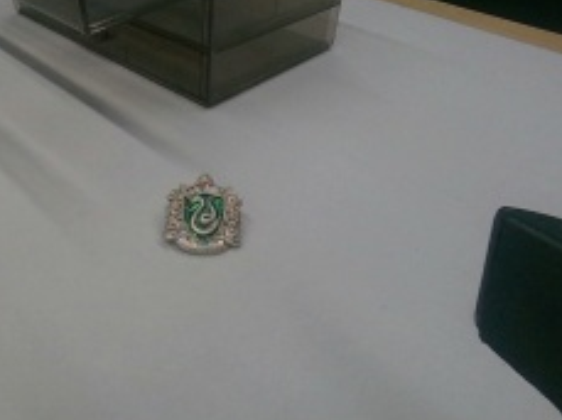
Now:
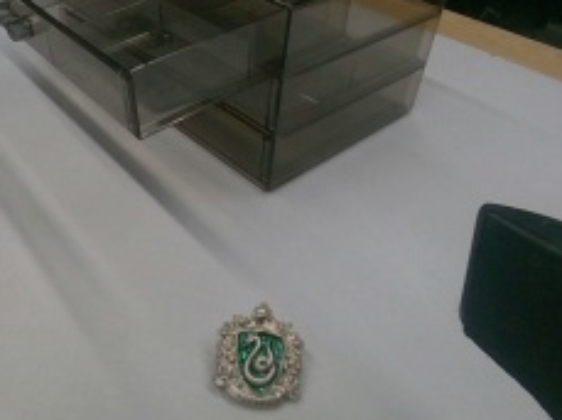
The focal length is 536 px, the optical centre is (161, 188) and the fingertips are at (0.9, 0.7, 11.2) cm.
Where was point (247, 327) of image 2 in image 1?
[191, 192]
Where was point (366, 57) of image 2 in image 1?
out of view
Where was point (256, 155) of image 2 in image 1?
[195, 78]
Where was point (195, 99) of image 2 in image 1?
[137, 7]
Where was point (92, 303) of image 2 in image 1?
[52, 193]
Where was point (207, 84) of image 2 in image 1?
out of view
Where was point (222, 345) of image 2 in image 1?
[170, 207]
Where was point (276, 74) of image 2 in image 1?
out of view
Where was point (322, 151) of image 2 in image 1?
[254, 75]
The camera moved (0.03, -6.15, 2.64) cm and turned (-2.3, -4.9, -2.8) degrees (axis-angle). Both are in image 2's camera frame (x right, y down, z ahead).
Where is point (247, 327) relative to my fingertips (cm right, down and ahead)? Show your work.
In image 1: (191, 192)
Lens distortion: small
Corrected for the turn = (191, 192) rotated by (2.3, 4.9, 2.8) degrees = (238, 173)
Parallax in y = 173 - 327 = -154 px
Pixels from centre = 173 - 188 = -15 px
Depth = (focal length * move down - pixels from centre * move ahead) / parallax = (536 * (-6.15) - (-15) * 2.64) / (-154) = (-3296.4 - (-39.6)) / (-154) = -3256.8 / (-154) = 21.1 cm
Right of the camera = (x - centre x) * depth / focal length = (247 - 161) * 21.1 / 536 = 3.4 cm
Down from the camera = (y - centre y) * depth / focal length = (327 - 188) * 21.1 / 536 = 5.5 cm
Offset = (right, down, depth) - fingertips = (3.4, 5.5, 21.1) - (0.9, 0.7, 11.2) = (2.5, 4.8, 9.9) cm
Is that point where the fingertips would close? no
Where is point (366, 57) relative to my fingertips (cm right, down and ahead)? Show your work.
In image 1: out of view, so can't triangulate
Estimated depth ≈ 28.5 cm
Right of the camera = (x - centre x) * depth / focal length = (366 - 161) * 28.5 / 536 = 10.9 cm
Down from the camera = (y - centre y) * depth / focal length = (57 - 188) * 28.5 / 536 = -7.0 cm
Offset = (right, down, depth) - fingertips = (10.9, -7.0, 28.5) - (0.9, 0.7, 11.2) = (10.0, -7.7, 17.3) cm
Is that point where the fingertips would close? no
